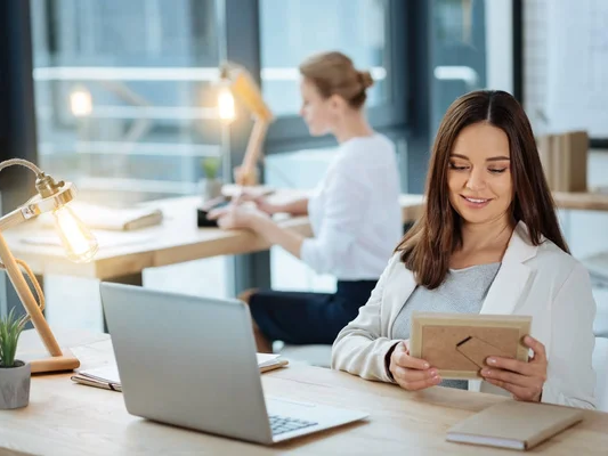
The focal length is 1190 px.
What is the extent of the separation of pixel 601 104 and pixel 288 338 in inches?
100

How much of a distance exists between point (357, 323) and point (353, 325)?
1 cm

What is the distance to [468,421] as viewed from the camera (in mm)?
1962

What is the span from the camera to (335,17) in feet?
19.2

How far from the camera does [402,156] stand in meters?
6.36

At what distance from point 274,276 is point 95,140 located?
123 centimetres

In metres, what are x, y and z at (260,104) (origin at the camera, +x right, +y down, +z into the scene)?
(-0.17, -0.50, 4.77)

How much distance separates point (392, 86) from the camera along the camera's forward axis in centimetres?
627

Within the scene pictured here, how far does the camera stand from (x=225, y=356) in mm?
1848

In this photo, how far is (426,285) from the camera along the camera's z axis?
2.51m

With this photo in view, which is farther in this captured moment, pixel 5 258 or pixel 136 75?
pixel 136 75

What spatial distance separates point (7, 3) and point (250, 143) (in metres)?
1.17

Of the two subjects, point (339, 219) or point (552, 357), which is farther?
point (339, 219)

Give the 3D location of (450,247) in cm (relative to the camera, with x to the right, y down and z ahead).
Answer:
(31, 4, 253)

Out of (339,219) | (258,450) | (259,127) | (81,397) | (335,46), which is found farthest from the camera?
(335,46)

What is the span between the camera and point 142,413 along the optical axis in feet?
6.67

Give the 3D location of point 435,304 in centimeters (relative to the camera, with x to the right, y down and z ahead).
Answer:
(28, 16, 250)

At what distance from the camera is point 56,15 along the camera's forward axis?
14.6 feet

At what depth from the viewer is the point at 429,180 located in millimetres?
2520

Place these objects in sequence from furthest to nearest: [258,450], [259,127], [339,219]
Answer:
[259,127] > [339,219] > [258,450]

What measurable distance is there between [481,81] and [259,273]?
6.04 ft

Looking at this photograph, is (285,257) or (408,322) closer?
(408,322)
